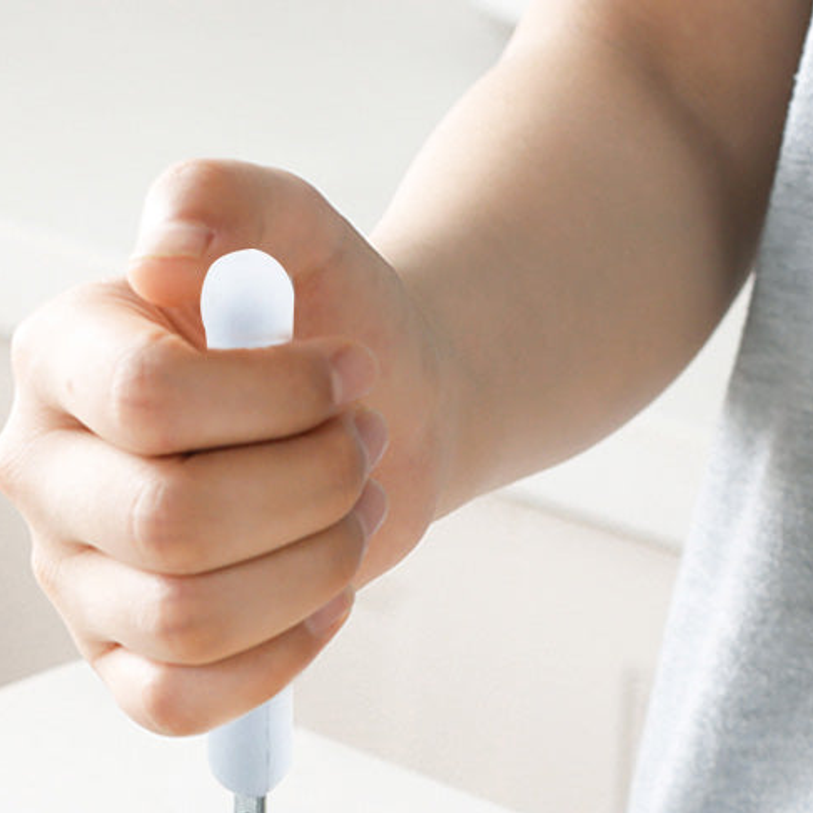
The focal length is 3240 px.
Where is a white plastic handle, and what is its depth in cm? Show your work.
Pixel: (249, 324)
Opposite edges: (244, 249), (254, 795)
Apparent span = √((254 − 244)² + (795 − 249)²) = 546 px
True span ≈ 10.7 cm
Depth = focal length × true span / apparent span = 3240 × 10.7 / 546 = 63.5 cm
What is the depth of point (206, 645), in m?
0.65
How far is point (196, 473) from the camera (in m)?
0.64
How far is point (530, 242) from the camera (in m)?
0.88
